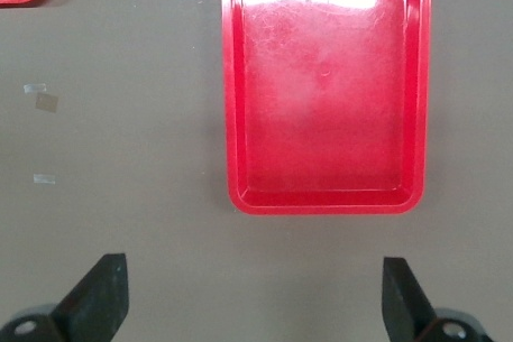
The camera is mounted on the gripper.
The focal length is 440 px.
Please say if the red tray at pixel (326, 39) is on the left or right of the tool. right
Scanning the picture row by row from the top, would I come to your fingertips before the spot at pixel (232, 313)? yep
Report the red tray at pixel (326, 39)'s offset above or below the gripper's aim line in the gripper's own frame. 10.2 cm up
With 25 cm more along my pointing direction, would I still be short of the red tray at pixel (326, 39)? yep
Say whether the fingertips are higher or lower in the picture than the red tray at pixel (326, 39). lower
